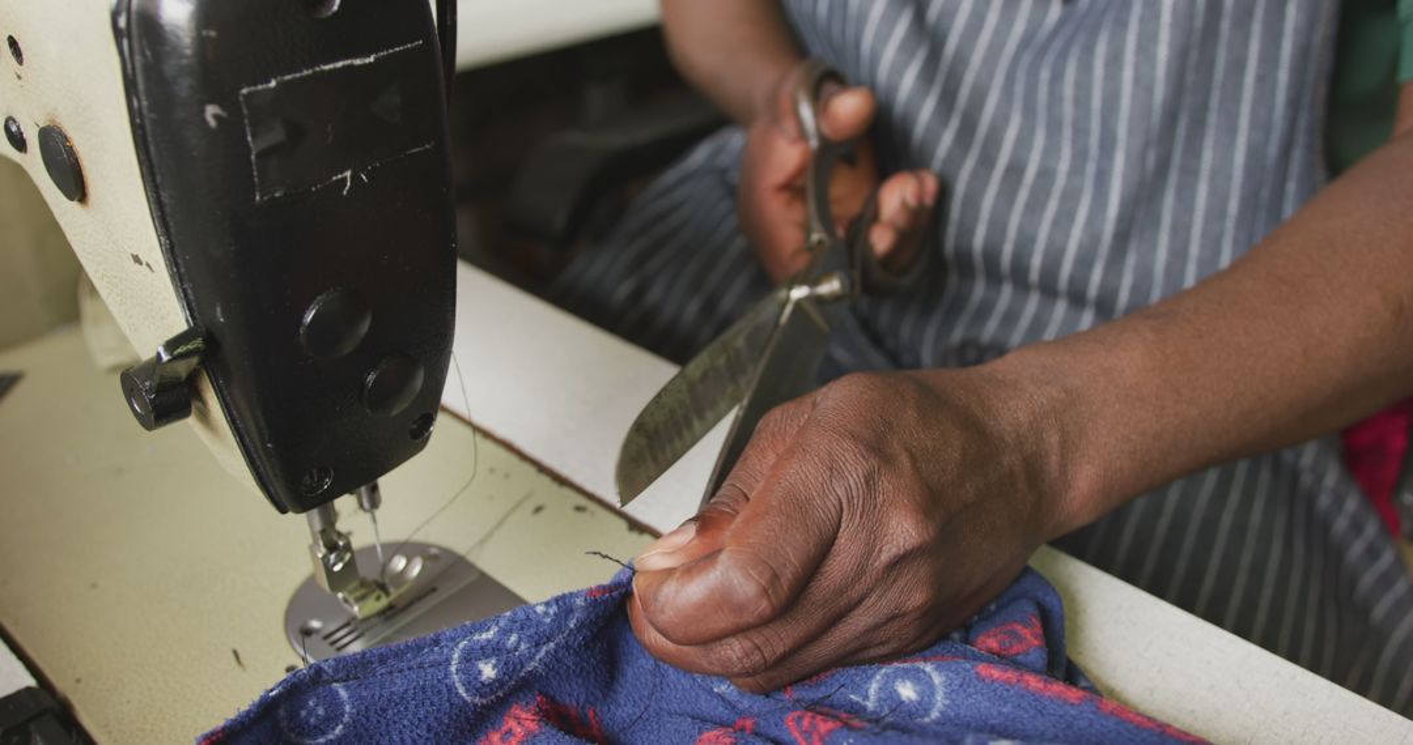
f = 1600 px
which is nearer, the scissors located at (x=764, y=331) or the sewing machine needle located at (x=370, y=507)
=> sewing machine needle
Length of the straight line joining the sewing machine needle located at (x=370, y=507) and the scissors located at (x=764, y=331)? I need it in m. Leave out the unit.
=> 0.180
